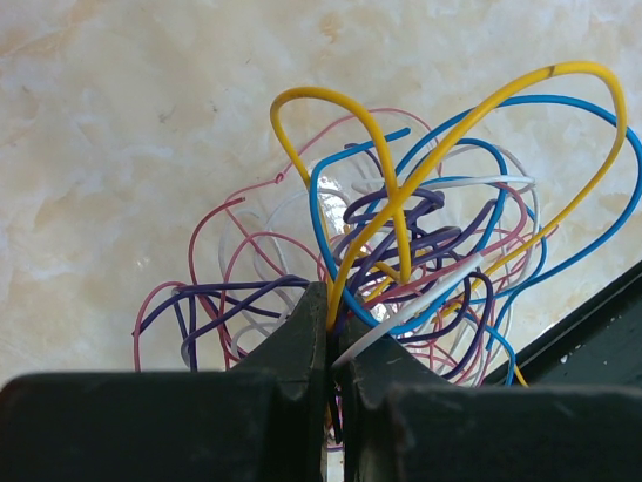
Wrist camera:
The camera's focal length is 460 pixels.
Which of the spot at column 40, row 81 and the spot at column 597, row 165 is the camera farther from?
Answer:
spot at column 597, row 165
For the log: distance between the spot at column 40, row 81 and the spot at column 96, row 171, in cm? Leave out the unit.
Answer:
4.3
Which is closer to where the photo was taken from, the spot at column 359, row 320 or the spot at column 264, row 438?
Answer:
spot at column 264, row 438
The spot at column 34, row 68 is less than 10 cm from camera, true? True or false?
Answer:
False
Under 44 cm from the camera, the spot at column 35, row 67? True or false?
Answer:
True
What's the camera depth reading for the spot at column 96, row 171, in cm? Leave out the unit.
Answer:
19.8
